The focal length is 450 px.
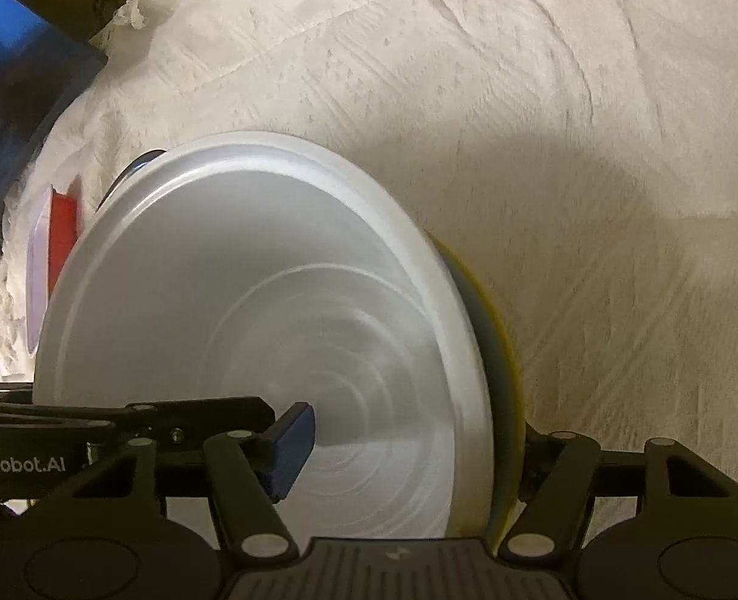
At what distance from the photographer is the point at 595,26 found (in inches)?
7.23

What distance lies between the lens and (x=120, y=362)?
0.432ft

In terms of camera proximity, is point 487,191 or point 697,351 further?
point 487,191

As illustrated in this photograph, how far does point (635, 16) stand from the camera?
171 millimetres

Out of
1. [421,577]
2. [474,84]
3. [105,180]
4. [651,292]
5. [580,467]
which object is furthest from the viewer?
[105,180]

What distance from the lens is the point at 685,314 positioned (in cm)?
14.1

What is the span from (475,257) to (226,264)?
0.357 feet

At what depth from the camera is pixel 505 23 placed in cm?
21.5

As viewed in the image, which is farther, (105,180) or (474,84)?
(105,180)

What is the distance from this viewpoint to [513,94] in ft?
0.666

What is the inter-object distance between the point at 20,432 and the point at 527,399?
0.174 metres

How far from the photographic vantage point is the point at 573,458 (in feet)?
0.257

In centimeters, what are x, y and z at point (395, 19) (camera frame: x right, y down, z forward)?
(1.5, -18.9, 26.2)

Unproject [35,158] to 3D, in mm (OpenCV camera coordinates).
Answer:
(-521, -217, 535)

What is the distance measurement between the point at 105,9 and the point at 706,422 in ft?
2.314

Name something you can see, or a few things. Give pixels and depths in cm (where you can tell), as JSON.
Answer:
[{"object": "red-and-white container", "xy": [60, 218], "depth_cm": 38.7}, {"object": "yellow-rimmed bowl", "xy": [500, 367]}, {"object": "white bowl", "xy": [272, 292], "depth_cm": 15.2}]

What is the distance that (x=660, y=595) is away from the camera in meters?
0.038

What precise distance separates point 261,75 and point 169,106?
0.418 feet
